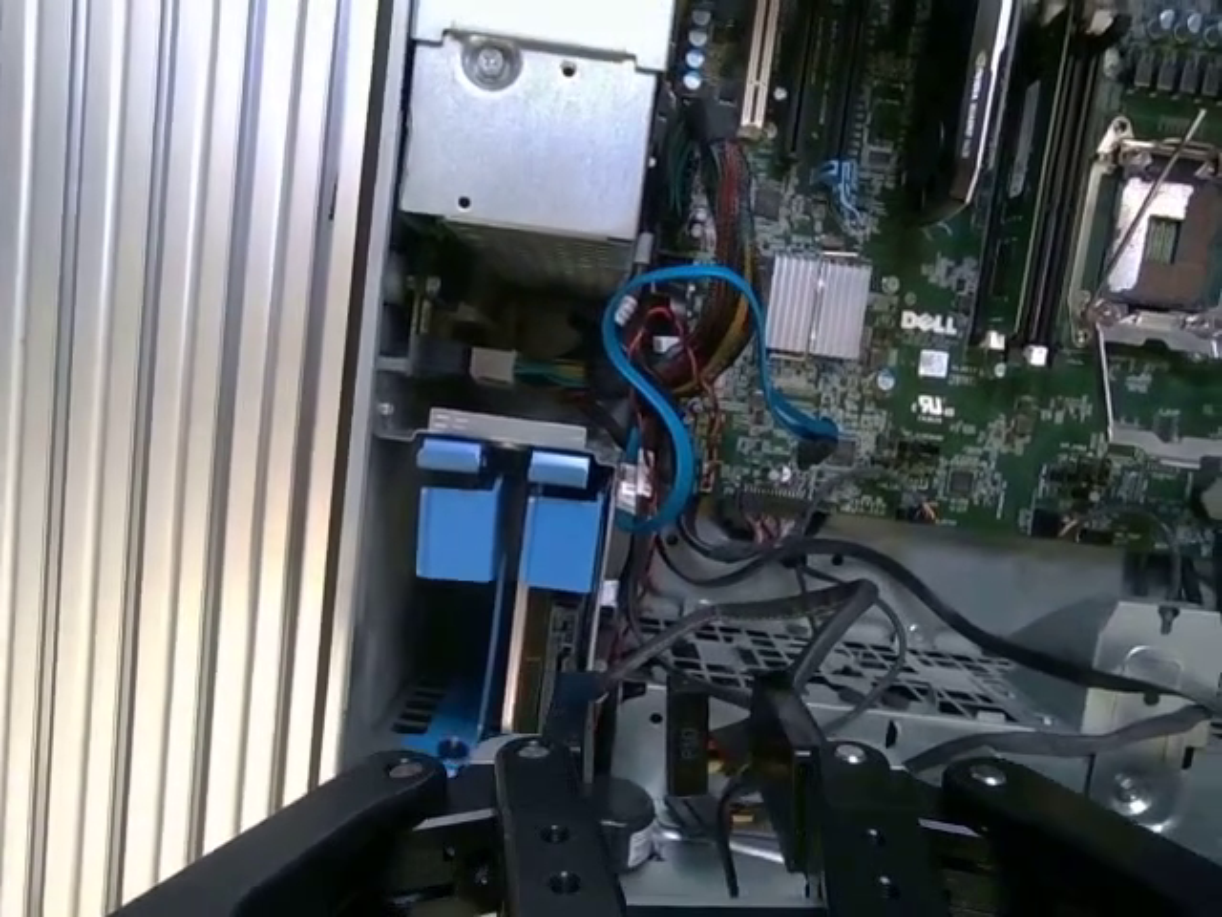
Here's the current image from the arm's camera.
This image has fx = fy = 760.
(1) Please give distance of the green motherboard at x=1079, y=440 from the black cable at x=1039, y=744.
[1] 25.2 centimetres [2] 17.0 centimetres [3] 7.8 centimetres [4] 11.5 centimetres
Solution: 2
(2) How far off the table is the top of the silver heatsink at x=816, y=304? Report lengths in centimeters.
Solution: 2.4 centimetres
